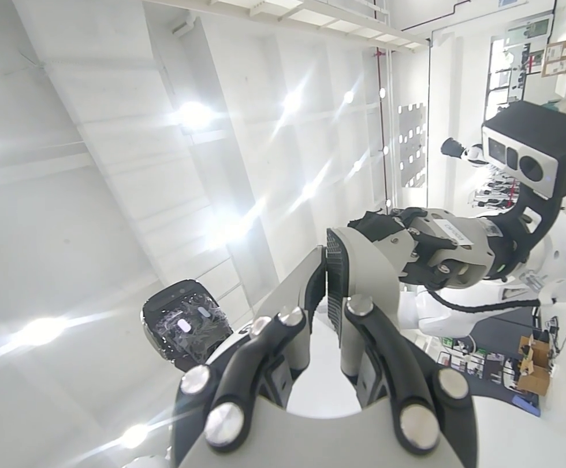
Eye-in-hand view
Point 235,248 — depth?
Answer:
545 cm
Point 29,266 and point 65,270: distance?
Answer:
33 cm
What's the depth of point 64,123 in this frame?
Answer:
370 cm
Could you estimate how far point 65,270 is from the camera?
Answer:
400 cm
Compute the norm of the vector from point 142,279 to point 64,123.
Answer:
230 cm
